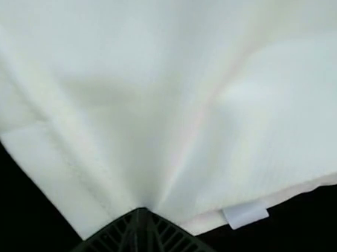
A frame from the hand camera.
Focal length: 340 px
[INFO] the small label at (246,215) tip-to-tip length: 0.8 inches
